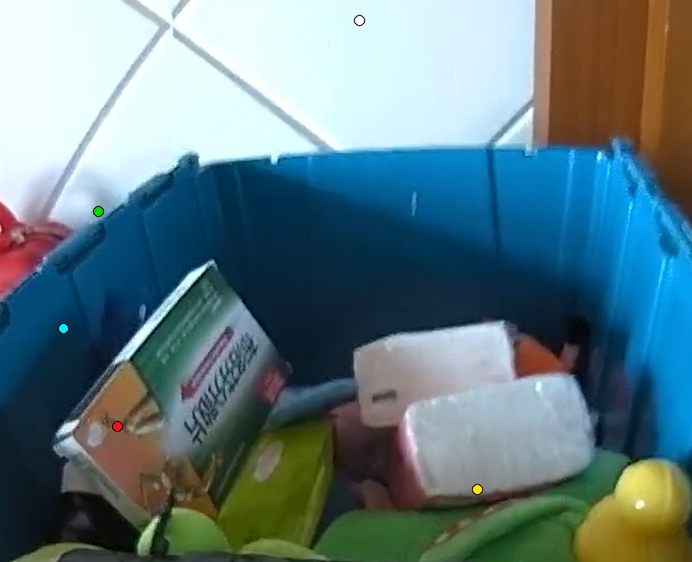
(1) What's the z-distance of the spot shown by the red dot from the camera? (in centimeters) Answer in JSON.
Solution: {"value_cm": 27.7}
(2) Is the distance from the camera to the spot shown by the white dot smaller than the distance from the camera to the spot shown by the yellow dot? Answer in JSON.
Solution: {"value": false}
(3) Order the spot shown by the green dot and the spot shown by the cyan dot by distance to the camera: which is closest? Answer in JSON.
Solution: {"value": "spot shown by the cyan dot"}
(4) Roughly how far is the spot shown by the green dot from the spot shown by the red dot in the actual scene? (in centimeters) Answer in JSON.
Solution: {"value_cm": 60.3}
